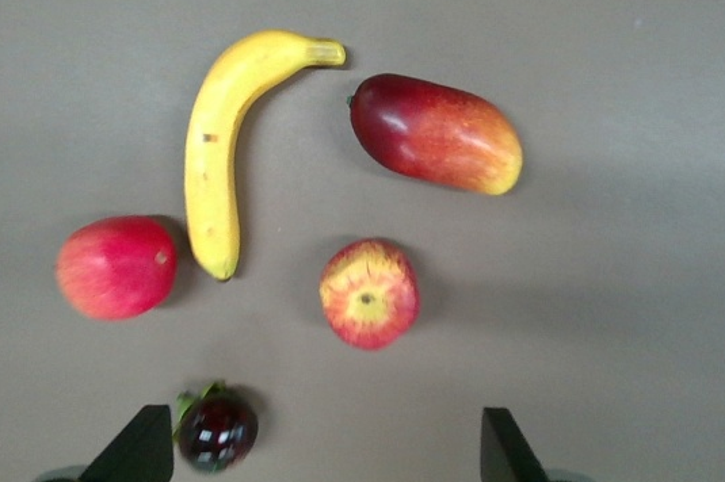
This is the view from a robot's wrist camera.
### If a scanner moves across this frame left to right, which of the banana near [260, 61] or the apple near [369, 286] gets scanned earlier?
the banana

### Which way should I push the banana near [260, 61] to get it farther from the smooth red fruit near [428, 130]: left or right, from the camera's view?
left

